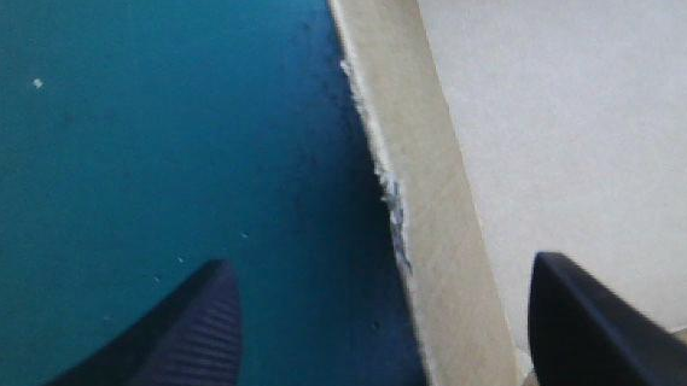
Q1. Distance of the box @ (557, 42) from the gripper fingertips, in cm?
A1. 17.3 centimeters

